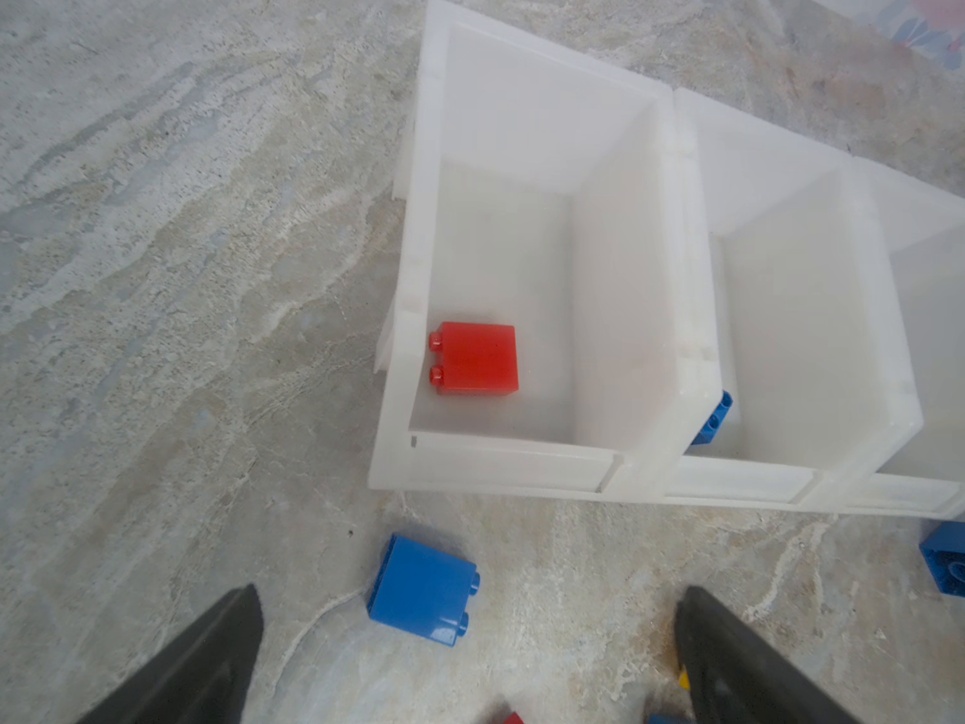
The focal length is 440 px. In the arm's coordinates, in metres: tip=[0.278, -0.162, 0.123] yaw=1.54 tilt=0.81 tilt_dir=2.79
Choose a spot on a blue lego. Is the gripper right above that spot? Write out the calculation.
Blue lego: at (427, 584)
Going straight down, the gripper lands at: (398, 550)
Error right in the image ≈ 0.012 m
Error up in the image ≈ -0.013 m
Image right, in the arm's axes = (cos(yaw), sin(yaw)) = (cos(1.54), sin(1.54)) = (0.031, 1.000)
Image up, in the arm's axes = (-sin(yaw), cos(yaw)) = (-1.000, 0.031)
Move = error right × image right + error up × image up = 0.012 × (0.031, 1.000) + (-0.013) × (-1.000, 0.031) = (0.013, 0.012) m
Goal = tip + move = (0.278, -0.162) + (0.013, 0.012) = (0.291, -0.150) m
Distance to move = √(0.013² + 0.012²) = 0.018 m
Lined up (within 0.02 m)? 0.018 < 0.02, so yes
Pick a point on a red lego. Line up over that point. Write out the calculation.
Red lego: at (474, 350)
Going straight down, the gripper lands at: (398, 550)
Error right in the image ≈ 0.031 m
Error up in the image ≈ 0.083 m
Image right, in the arm's axes = (cos(yaw), sin(yaw)) = (cos(1.54), sin(1.54)) = (0.031, 1.000)
Image up, in the arm's axes = (-sin(yaw), cos(yaw)) = (-1.000, 0.031)
Move = error right × image right + error up × image up = 0.031 × (0.031, 1.000) + 0.083 × (-1.000, 0.031) = (-0.082, 0.034) m
Goal = tip + move = (0.278, -0.162) + (-0.082, 0.034) = (0.196, -0.128) m
Distance to move = √((-0.082)² + 0.034²) = 0.089 m
Lined up already (within 0.02 m)? 0.089 ≥ 0.02, so no
